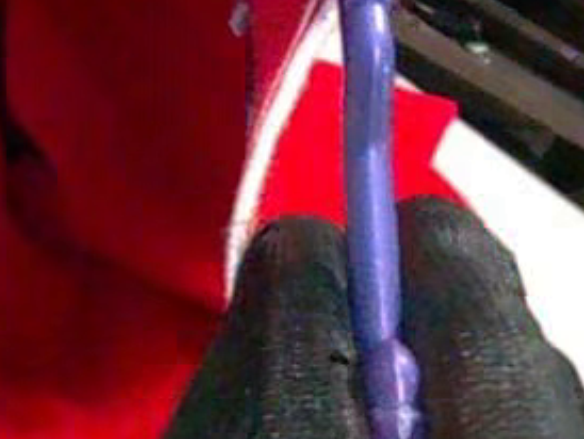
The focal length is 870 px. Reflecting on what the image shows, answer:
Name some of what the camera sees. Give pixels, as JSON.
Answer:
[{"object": "thin blue hanger rod", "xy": [352, 75]}]

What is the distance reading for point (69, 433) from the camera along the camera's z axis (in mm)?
208

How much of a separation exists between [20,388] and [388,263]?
0.512 feet

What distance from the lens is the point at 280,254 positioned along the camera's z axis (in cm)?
7.8

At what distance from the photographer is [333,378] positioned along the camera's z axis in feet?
0.218

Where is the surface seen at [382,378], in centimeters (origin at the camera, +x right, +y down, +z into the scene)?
(0.7, 1.3, 7.0)

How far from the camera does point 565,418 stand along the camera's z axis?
0.209ft

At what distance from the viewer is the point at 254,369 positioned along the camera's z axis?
67 millimetres

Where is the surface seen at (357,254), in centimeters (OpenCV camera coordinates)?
(0.6, 0.3, 7.6)

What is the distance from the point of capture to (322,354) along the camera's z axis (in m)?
0.068

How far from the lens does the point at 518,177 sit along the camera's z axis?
0.668m

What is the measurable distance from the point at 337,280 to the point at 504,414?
20 millimetres

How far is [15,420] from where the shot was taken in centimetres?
20.7
